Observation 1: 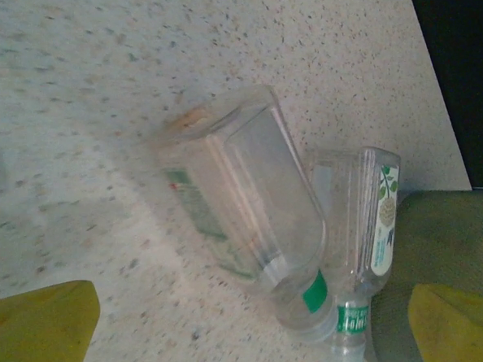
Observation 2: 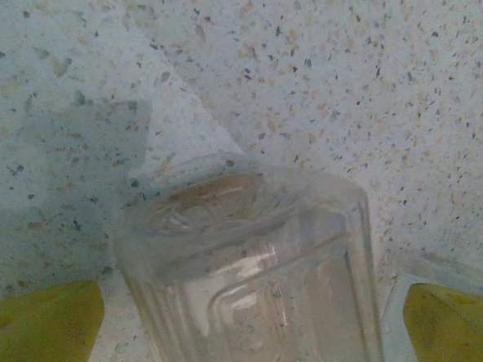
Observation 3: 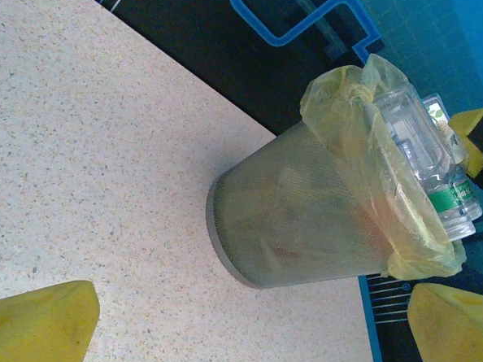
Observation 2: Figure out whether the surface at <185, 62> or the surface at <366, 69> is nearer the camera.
The surface at <185, 62> is closer to the camera.
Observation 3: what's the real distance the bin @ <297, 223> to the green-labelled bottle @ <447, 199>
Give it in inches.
Around 6.4 inches, point to point.
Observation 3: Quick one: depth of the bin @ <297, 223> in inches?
Its depth is about 14.9 inches.
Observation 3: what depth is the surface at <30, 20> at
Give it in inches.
15.4 inches or so.
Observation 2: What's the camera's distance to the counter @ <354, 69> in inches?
I'd say 5.1 inches.
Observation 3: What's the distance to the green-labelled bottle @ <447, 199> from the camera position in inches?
About 13.0 inches.
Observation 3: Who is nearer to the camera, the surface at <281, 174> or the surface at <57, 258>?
The surface at <57, 258>, I think.
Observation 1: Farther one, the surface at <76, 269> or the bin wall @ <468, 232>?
The bin wall @ <468, 232> lies farther out.
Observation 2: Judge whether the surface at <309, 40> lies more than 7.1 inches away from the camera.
No.
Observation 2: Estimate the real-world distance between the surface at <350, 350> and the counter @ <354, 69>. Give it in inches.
I'd say 5.2 inches.
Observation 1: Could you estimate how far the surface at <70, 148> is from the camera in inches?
Depth: 5.7 inches.
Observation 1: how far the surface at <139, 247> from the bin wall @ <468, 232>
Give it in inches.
Roughly 10.4 inches in a straight line.
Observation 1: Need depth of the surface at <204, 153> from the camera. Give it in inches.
The depth is 5.2 inches.
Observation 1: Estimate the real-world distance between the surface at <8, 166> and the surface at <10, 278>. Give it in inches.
They're about 1.8 inches apart.
